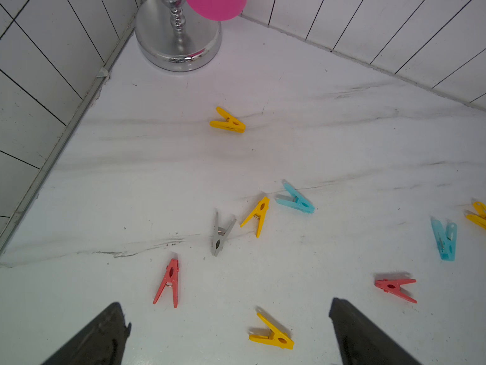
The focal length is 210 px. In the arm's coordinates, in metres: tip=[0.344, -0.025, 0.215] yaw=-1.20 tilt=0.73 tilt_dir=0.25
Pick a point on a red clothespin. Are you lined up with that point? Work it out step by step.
Red clothespin: pixel (172, 275)
Going straight down, the gripper lands at: (206, 268)
Gap right in the picture ≈ -0.045 m
Gap up in the picture ≈ -0.007 m
Picture right, in the arm's axes = (cos(yaw), sin(yaw)) = (cos(-1.20), sin(-1.20)) = (0.362, -0.932)
Picture up, in the arm's axes = (-sin(yaw), cos(yaw)) = (0.932, 0.362)
Move = gap right × picture right + gap up × picture up = -0.045 × (0.362, -0.932) + (-0.007) × (0.932, 0.362) = (-0.023, 0.039) m
New position = tip + move = (0.344, -0.025) + (-0.023, 0.039) = (0.321, 0.014) m
Distance to move = √((-0.023)² + 0.039²) = 0.045 m
Lined up (within 0.02 m)? 0.045 ≥ 0.02, so no
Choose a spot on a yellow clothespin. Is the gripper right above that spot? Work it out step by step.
Yellow clothespin: pixel (278, 340)
Going straight down, the gripper lands at: (206, 268)
Gap right in the picture ≈ 0.092 m
Gap up in the picture ≈ -0.081 m
Picture right, in the arm's axes = (cos(yaw), sin(yaw)) = (cos(-1.20), sin(-1.20)) = (0.362, -0.932)
Picture up, in the arm's axes = (-sin(yaw), cos(yaw)) = (0.932, 0.362)
Move = gap right × picture right + gap up × picture up = 0.092 × (0.362, -0.932) + (-0.081) × (0.932, 0.362) = (-0.042, -0.115) m
New position = tip + move = (0.344, -0.025) + (-0.042, -0.115) = (0.302, -0.140) m
Distance to move = √((-0.042)² + (-0.115)²) = 0.122 m
Lined up (within 0.02 m)? 0.122 ≥ 0.02, so no
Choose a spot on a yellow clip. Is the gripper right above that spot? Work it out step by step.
Yellow clip: pixel (232, 124)
Going straight down, the gripper lands at: (206, 268)
Gap right in the picture ≈ 0.039 m
Gap up in the picture ≈ 0.200 m
Picture right, in the arm's axes = (cos(yaw), sin(yaw)) = (cos(-1.20), sin(-1.20)) = (0.362, -0.932)
Picture up, in the arm's axes = (-sin(yaw), cos(yaw)) = (0.932, 0.362)
Move = gap right × picture right + gap up × picture up = 0.039 × (0.362, -0.932) + 0.200 × (0.932, 0.362) = (0.201, 0.036) m
New position = tip + move = (0.344, -0.025) + (0.201, 0.036) = (0.545, 0.011) m
Distance to move = √(0.201² + 0.036²) = 0.204 m
Lined up (within 0.02 m)? 0.204 ≥ 0.02, so no
